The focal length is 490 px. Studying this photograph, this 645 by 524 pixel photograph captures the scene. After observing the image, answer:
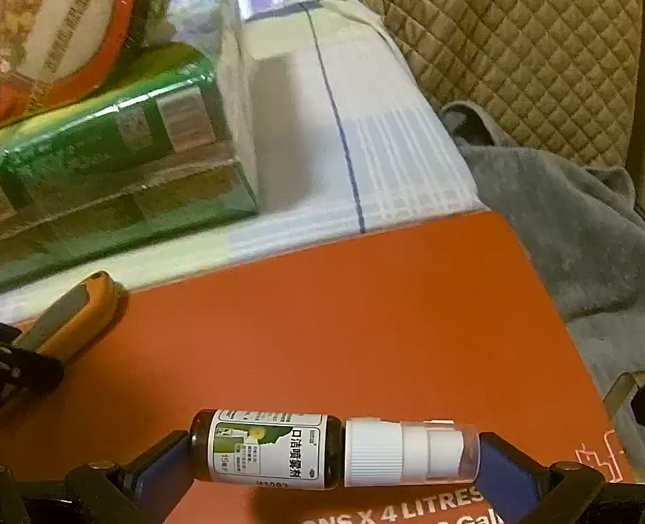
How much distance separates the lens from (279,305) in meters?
0.244

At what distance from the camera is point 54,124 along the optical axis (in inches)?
9.55

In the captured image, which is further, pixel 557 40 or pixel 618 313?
pixel 557 40

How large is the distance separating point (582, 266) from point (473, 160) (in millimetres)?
168

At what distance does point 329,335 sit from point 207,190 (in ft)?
0.369

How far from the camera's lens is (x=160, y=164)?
25.6cm

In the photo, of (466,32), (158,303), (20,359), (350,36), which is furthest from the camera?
(466,32)

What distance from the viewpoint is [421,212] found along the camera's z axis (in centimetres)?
27.0

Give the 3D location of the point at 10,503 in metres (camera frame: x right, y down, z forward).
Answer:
(-0.053, 0.039, 0.065)

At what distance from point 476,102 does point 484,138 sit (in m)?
0.069

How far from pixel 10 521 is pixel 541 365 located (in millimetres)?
193

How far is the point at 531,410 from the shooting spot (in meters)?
0.178

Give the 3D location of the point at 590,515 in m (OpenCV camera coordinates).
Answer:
(0.050, 0.046, 0.074)

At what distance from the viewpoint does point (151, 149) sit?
25.0 centimetres

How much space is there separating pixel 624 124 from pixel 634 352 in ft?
1.207

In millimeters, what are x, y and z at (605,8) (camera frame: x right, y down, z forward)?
(373, -355, 531)

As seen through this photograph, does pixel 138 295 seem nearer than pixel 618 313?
Yes

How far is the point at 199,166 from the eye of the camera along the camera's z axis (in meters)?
0.262

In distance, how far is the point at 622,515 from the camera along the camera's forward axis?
0.074m

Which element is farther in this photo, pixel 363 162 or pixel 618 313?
pixel 618 313

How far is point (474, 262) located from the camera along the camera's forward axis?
0.241 m

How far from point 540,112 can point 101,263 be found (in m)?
0.593

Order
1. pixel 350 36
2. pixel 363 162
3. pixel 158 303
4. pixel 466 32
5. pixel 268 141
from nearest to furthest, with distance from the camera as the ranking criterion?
pixel 158 303, pixel 363 162, pixel 268 141, pixel 350 36, pixel 466 32
